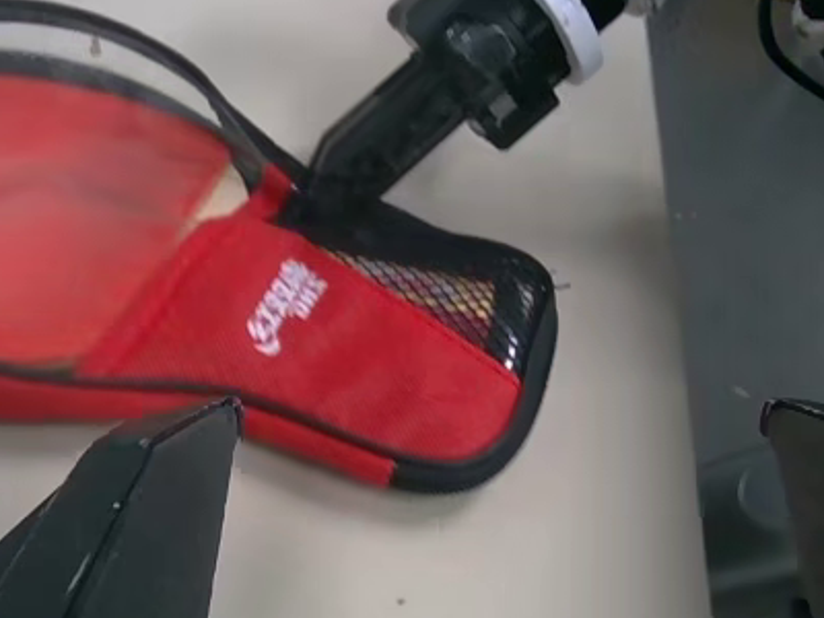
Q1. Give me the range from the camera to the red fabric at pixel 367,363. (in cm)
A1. 23.8 cm.

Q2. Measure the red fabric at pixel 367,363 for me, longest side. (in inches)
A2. Roughly 4.5 in.

